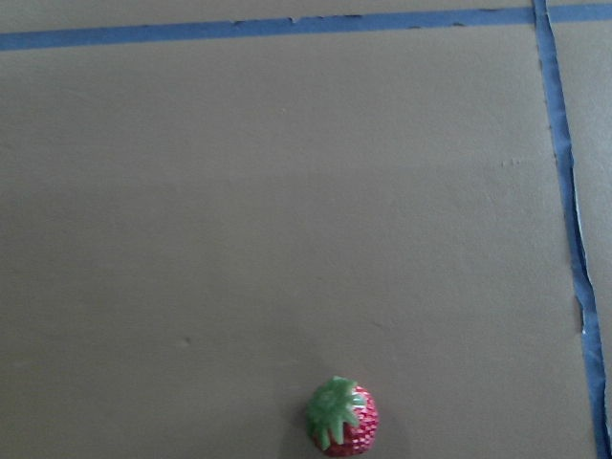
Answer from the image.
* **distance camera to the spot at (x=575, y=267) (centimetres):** 22
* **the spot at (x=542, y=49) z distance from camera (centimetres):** 24
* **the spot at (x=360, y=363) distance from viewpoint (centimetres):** 21
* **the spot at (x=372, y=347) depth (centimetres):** 22
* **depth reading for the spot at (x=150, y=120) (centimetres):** 23
